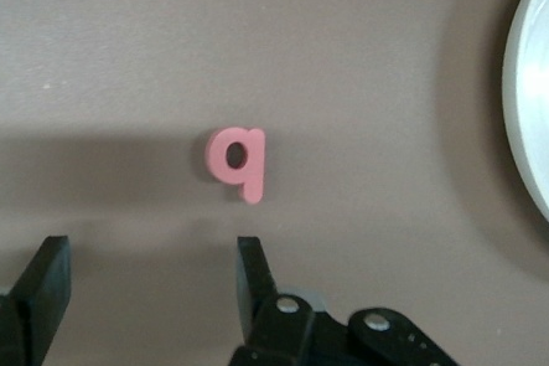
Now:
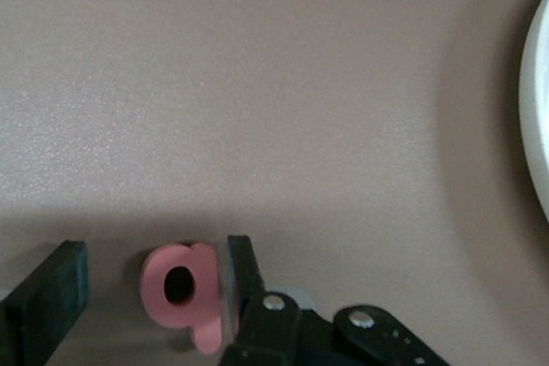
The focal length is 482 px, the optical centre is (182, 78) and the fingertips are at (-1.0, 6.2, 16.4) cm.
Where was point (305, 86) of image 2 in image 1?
[341, 17]
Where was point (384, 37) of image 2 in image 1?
out of view
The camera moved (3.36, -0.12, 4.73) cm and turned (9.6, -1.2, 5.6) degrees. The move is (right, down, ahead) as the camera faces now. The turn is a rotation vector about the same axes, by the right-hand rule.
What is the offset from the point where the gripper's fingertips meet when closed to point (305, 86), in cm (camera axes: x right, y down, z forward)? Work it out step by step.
Match in image 1: (341, 17)
Lens distortion: small
Corrected for the turn = (341, 17) rotated by (-9.6, 1.2, -5.6) degrees = (348, 82)
Shift in x = 348 - 305 = 43 px
Pixels from centre = 348 - 182 = 166 px
Depth = (focal length * move right - pixels from centre * move ahead) / shift = (482 * 3.36 - 166 * 4.73) / 43 = (1619.52 - 785.18) / 43 = 834.34 / 43 = 19.4 cm
Right of the camera = (x - centre x) * depth / focal length = (305 - 182) * 19.4 / 482 = 5.0 cm
Down from the camera = (y - centre y) * depth / focal length = (86 - 78) * 19.4 / 482 = 0.3 cm
From the fingertips = (right, down, depth) - fingertips = (5.0, 0.3, 19.4) - (-1.0, 6.2, 16.4) = (6.0, -5.9, 3.0) cm
Would the fingertips close on that exact spot? no
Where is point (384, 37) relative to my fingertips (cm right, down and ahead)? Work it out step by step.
Match in image 1: out of view, so can't triangulate
Depth ≈ 19.9 cm
Right of the camera = (x - centre x) * depth / focal length = (384 - 182) * 19.9 / 482 = 8.3 cm
Down from the camera = (y - centre y) * depth / focal length = (37 - 78) * 19.9 / 482 = -1.7 cm
From the fingertips = (right, down, depth) - fingertips = (8.3, -1.7, 19.9) - (-1.0, 6.2, 16.4) = (9.3, -7.9, 3.5) cm
Would the fingertips close on that exact spot? no
